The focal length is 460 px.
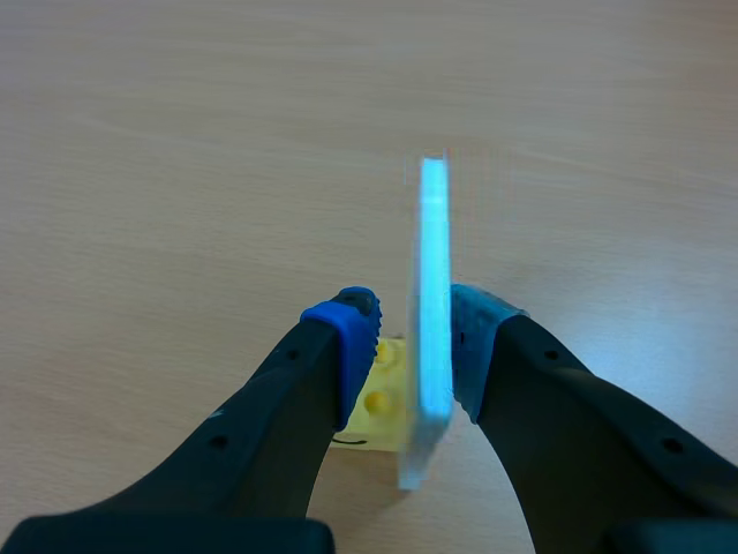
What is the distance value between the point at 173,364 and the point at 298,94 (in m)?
0.159

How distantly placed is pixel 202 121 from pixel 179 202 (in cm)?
5.5

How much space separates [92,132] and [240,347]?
14.9 cm

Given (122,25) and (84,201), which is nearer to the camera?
(84,201)

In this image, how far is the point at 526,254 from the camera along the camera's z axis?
0.624ft

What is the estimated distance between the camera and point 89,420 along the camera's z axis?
0.505 feet

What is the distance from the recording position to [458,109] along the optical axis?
240 millimetres

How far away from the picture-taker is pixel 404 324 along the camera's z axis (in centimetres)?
17.6

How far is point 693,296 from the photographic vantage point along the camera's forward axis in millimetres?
182

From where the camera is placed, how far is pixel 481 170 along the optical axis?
0.216 meters

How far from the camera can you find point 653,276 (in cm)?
18.6

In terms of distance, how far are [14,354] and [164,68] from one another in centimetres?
17.6

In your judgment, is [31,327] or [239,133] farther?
[239,133]

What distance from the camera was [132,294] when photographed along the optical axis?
0.589 ft

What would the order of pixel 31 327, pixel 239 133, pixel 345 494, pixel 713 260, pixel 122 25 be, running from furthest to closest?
pixel 122 25 → pixel 239 133 → pixel 713 260 → pixel 31 327 → pixel 345 494

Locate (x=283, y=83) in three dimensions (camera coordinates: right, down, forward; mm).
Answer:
(-50, -112, 251)

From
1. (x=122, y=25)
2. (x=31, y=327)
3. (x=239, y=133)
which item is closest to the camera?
(x=31, y=327)

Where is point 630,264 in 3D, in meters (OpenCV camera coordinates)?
(0.108, -0.009, 0.189)

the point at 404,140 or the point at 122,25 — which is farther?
the point at 122,25

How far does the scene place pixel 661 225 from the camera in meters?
0.200

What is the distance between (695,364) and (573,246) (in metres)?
0.063

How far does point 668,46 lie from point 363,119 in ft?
0.652

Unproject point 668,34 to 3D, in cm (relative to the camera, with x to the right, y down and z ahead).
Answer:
(18.6, -15.9, 28.3)
